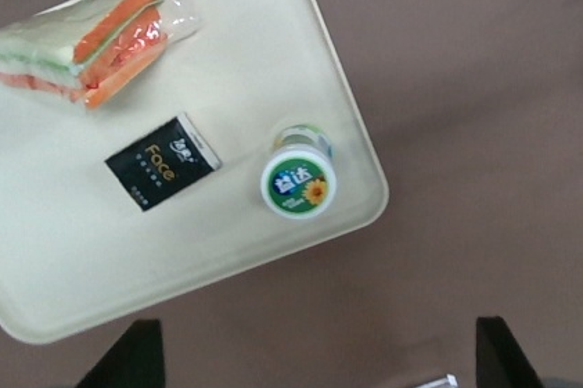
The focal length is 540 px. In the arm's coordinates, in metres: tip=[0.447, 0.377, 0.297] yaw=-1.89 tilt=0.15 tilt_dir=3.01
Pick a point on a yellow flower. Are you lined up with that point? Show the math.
Yellow flower: at (316, 190)
Going straight down, the gripper lands at: (337, 104)
Offset right in the image ≈ -0.015 m
Offset up in the image ≈ -0.046 m
Image right, in the arm's axes = (cos(yaw), sin(yaw)) = (cos(-1.89), sin(-1.89)) = (-0.314, -0.949)
Image up, in the arm's axes = (-sin(yaw), cos(yaw)) = (0.949, -0.314)
Move = offset right * image right + offset up * image up = -0.015 * (-0.314, -0.949) + (-0.046) * (0.949, -0.314) = (-0.039, 0.029) m
Target = tip + move = (0.447, 0.377) + (-0.039, 0.029) = (0.408, 0.406) m
Distance to move = sqrt((-0.039)^2 + 0.029^2) = 0.049 m
Lined up (within 0.02 m)? 0.049 >= 0.02, so no
